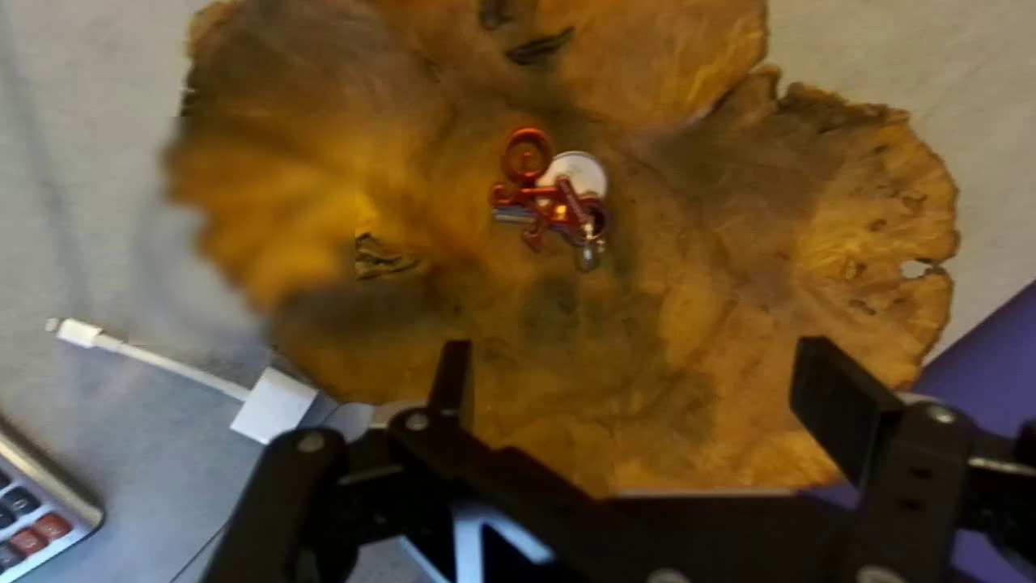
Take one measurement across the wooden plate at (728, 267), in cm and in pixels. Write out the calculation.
True size ≈ 32.8 cm
Edges: (178, 248), (957, 248)
Apparent size = 957 - 178 = 779 px
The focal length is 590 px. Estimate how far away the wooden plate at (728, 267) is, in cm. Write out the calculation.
Distance from the camera = focal length · true size / apparent size = 590 · 32.8 / 779 = 24.8 cm
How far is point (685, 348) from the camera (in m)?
0.290
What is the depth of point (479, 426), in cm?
27.6
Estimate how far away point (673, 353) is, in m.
0.291
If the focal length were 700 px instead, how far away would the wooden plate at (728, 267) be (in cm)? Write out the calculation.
Distance from the camera = focal length · true size / apparent size = 700 · 32.8 / 779 = 29.5 cm
